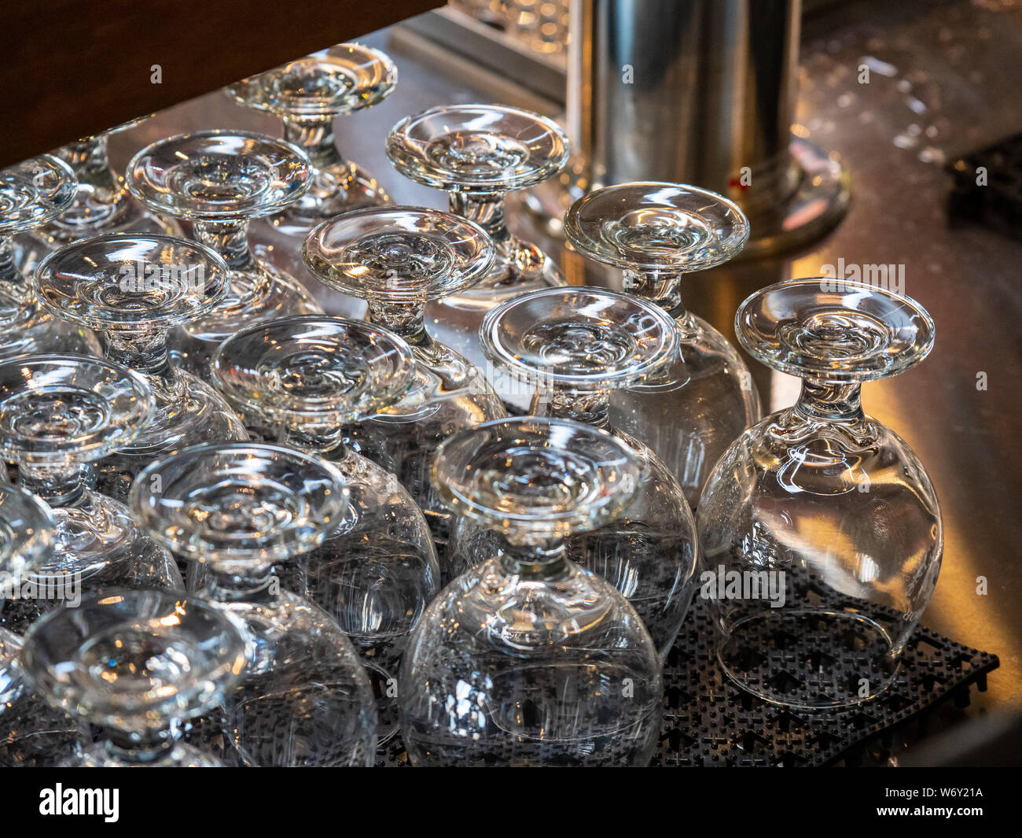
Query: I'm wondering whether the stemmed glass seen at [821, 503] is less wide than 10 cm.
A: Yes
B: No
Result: A
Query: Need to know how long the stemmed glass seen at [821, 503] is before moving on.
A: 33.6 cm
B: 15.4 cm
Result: B
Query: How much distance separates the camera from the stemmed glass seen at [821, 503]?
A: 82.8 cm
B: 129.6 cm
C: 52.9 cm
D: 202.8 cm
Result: A
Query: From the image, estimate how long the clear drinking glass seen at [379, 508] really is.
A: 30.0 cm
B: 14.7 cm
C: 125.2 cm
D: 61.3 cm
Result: B
